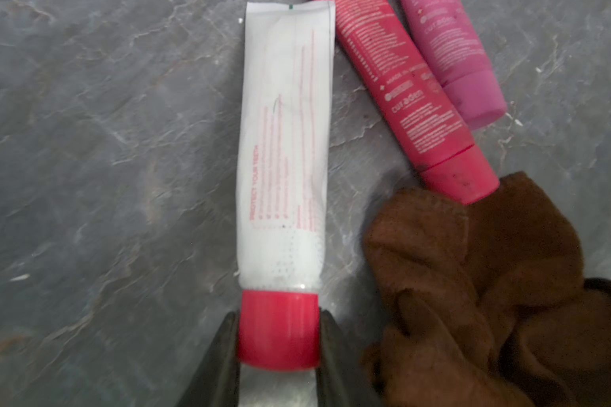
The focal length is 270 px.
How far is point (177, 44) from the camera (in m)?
0.138
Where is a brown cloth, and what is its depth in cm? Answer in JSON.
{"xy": [504, 332], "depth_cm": 12.7}
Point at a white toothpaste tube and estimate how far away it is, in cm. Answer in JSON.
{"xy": [290, 32], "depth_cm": 12.6}
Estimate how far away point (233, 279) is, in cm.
12.2
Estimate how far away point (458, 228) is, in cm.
13.5
